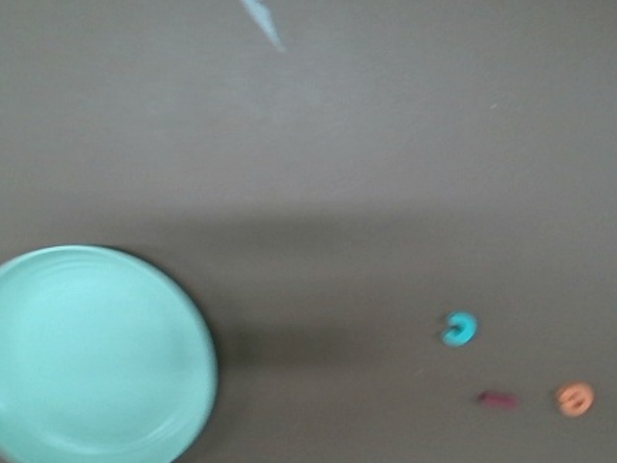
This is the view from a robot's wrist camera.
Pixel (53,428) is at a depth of 42.7 centimeters.
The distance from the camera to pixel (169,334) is 42.0 centimeters.
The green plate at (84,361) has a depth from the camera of 42.2 centimeters.
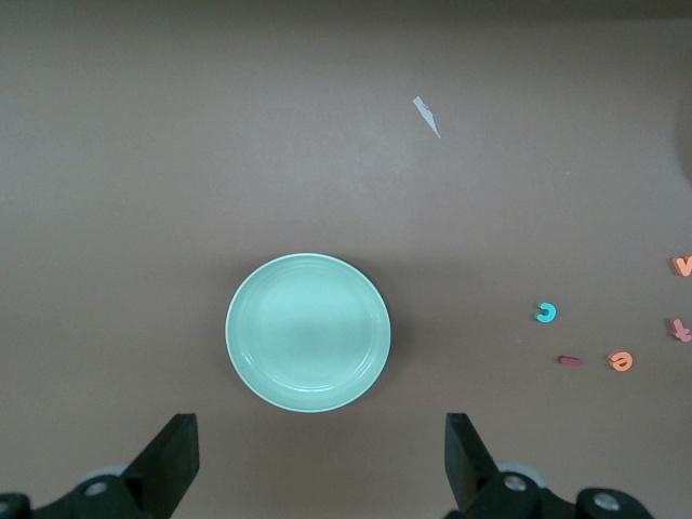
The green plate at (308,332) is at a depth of 52.1 centimeters.
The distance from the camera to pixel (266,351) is 52.3 centimeters.
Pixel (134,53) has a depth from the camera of 48.0 centimeters.
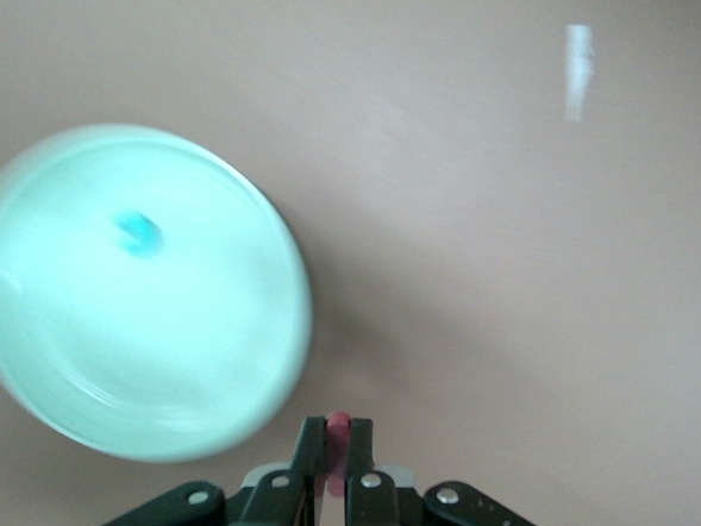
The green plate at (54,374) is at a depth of 29.8 centimeters.
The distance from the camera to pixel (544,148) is 27.3 centimeters.
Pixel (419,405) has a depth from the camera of 30.1 centimeters.
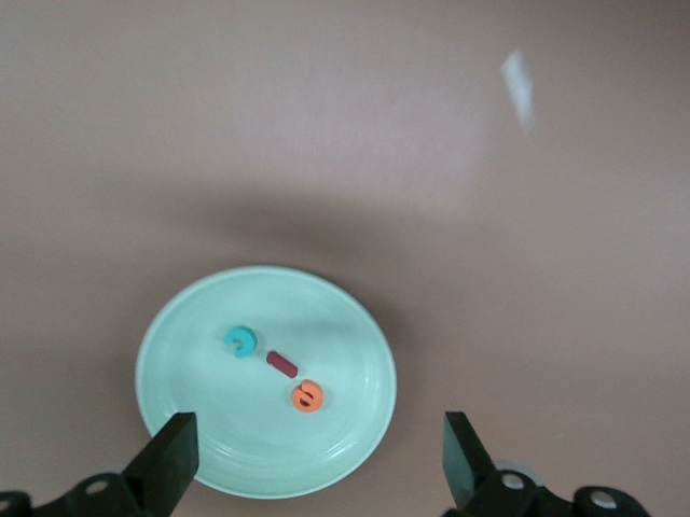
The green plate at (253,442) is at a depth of 35.7 centimeters.
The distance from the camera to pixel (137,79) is 29.3 centimeters.
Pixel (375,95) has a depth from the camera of 30.3 centimeters.
